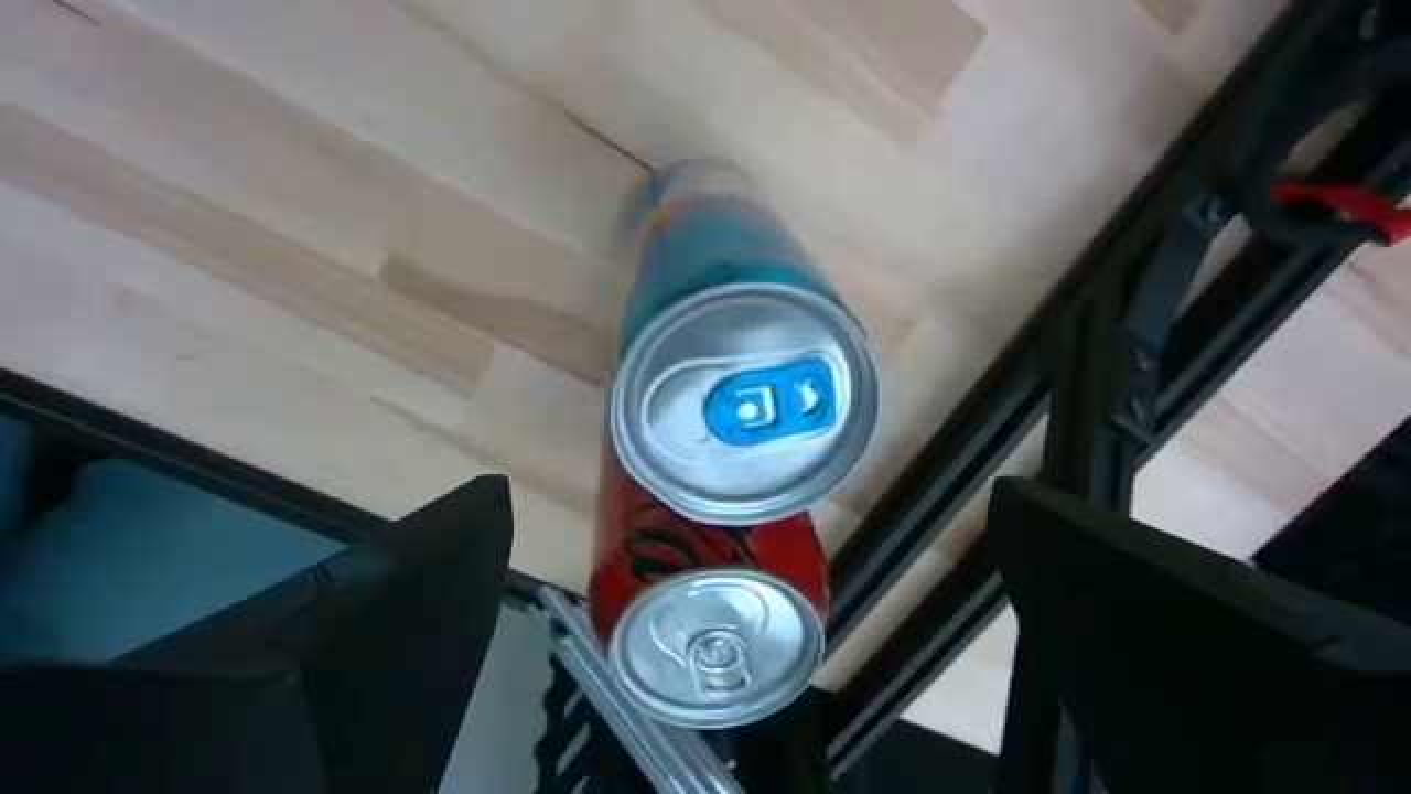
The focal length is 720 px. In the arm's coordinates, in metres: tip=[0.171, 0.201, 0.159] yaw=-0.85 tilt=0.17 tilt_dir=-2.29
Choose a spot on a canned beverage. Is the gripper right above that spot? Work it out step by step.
Canned beverage: pixel (746, 367)
Spot straight below the gripper: (753, 404)
Offset right in the image ≈ -0.002 m
Offset up in the image ≈ 0.007 m
Image right, in the arm's axes = (cos(yaw), sin(yaw)) = (cos(-0.85), sin(-0.85)) = (0.660, -0.751)
Image up, in the arm's axes = (-sin(yaw), cos(yaw)) = (0.751, 0.660)
Move = offset right * image right + offset up * image up = -0.002 * (0.660, -0.751) + 0.007 * (0.751, 0.660) = (0.004, 0.006) m
Target = tip + move = (0.171, 0.201) + (0.004, 0.006) = (0.175, 0.207) m
Distance to move = sqrt(0.004^2 + 0.006^2) = 0.007 m
Lined up (within 0.02 m)? 0.007 < 0.02, so yes
